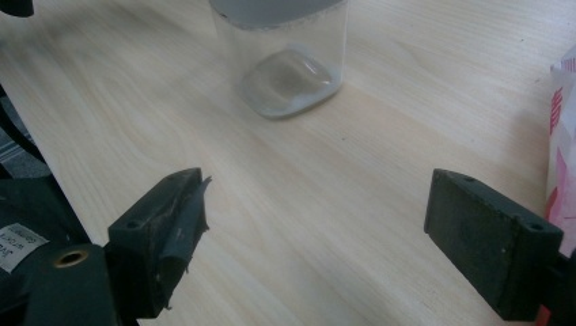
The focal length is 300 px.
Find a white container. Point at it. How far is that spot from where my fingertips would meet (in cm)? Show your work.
Where the fingertips would meet: at (310, 180), depth: about 11.2 cm
White container: at (266, 44), depth: about 25.6 cm
Ahead = object depth - fingertip depth = 25.6 - 11.2 = 14.4 cm
Right of the fingertips: about -2.7 cm
Down from the fingertips: about -11.0 cm
Straight-line distance = sqrt(ahead^2 + right^2 + down^2) = sqrt(14.4^2 + (-2.7)^2 + (-11.0)^2) = 18.3 cm
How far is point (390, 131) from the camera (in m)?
0.189
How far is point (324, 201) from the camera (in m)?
0.163
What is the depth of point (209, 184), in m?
0.174
